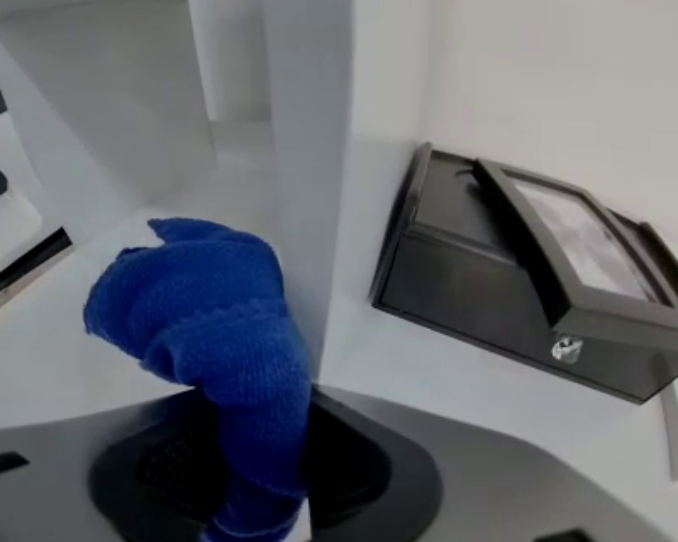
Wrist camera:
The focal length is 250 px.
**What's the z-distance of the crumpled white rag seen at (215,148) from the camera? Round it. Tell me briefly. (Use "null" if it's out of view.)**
null

**Depth estimate for point (234,122), please. No need to be exact. Tell me briefly.**
The camera is 282mm from point (234,122).

**At which pixel can you see the blue cloth, and how far away, in mm? (Use "null" if it's out of view.)**
(222,329), 69mm

**the depth at point (139,168)? No need to be exact. Tell me briefly.**
Its depth is about 216mm.

